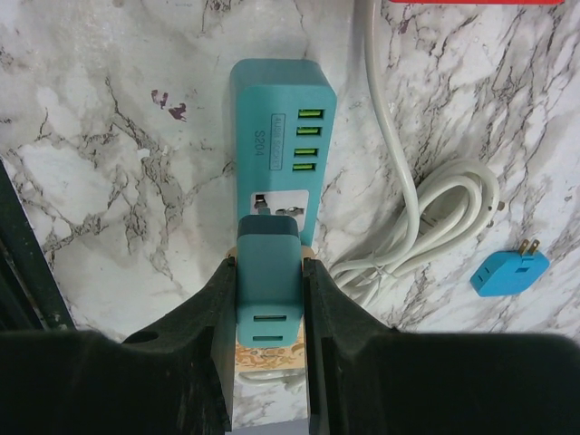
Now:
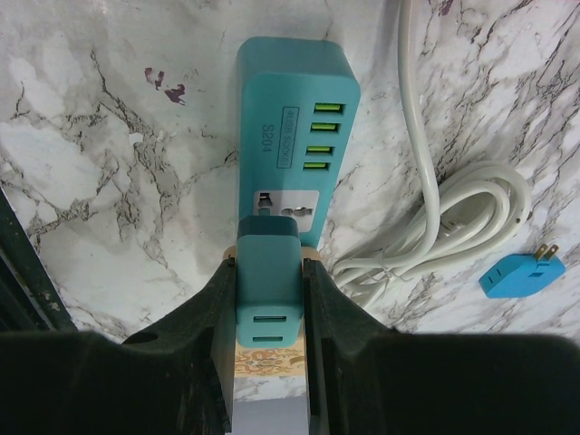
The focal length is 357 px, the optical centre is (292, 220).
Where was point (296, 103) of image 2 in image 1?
[282, 110]
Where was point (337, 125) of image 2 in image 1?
[319, 128]
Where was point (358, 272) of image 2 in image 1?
[353, 273]
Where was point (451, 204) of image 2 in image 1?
[430, 200]
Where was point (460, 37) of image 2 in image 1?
[419, 51]
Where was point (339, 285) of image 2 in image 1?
[338, 285]
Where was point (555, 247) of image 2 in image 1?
[536, 242]
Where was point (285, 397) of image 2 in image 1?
[293, 419]
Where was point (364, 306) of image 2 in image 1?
[362, 305]
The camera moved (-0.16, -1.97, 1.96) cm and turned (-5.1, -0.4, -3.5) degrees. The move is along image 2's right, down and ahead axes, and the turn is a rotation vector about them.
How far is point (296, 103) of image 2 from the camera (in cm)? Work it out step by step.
Same point in image 1: (282, 110)
Lens distortion: small
With the camera's turn undone = (282, 110) rotated by (5.1, 0.4, 3.5) degrees = (292, 74)
Shift in y = 74 - 103 = -29 px
Pixels from centre = 74 - 220 = -146 px
Depth = (focal length × move down - pixels from centre × move ahead) / shift = (357 × (-1.97) - (-146) × 1.96) / (-29) = (-703.29 - (-286.16)) / (-29) = -417.13 / (-29) = 14.4 cm
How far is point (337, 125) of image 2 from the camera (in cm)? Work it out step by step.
Same point in image 1: (319, 128)
Lens distortion: small
With the camera's turn undone = (319, 128) rotated by (5.1, 0.4, 3.5) degrees = (329, 95)
Shift in y = 95 - 125 = -30 px
Pixels from centre = 95 - 220 = -125 px
Depth = (focal length × move down - pixels from centre × move ahead) / shift = (357 × (-1.97) - (-125) × 1.96) / (-30) = (-703.29 - (-245)) / (-30) = -458.29 / (-30) = 15.3 cm
